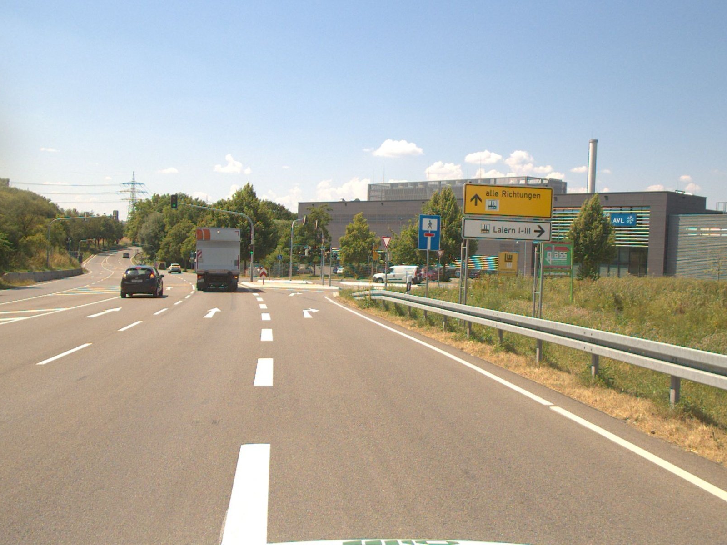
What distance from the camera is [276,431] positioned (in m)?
6.91

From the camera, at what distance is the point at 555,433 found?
22.6ft

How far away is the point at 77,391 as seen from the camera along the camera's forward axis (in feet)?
30.0

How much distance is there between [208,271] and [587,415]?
35.9 meters

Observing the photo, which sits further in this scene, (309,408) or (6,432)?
(309,408)

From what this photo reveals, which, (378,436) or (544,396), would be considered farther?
(544,396)

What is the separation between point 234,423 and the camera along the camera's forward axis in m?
7.31

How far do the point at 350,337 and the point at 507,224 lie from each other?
16.1 feet

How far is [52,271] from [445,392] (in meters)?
73.0

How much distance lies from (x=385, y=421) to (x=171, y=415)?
2.24m

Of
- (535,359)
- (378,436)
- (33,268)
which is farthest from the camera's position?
(33,268)

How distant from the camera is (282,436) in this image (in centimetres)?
681

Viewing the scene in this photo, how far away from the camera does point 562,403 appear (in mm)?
8524

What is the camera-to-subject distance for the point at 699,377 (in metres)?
7.22

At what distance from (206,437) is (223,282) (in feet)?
120

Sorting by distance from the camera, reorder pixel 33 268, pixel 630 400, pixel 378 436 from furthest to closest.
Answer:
pixel 33 268 → pixel 630 400 → pixel 378 436

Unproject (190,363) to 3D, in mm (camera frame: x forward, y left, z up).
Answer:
(11756, 2779, -1389)

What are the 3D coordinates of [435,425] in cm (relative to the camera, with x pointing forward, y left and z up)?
(729, -71, -145)

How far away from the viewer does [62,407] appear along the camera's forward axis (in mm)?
8020

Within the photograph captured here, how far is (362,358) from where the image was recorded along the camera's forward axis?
12.5 meters

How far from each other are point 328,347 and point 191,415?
6754 mm

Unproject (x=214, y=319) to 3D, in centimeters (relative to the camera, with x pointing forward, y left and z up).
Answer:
(2141, 435, -132)

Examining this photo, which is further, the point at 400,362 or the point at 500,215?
the point at 500,215
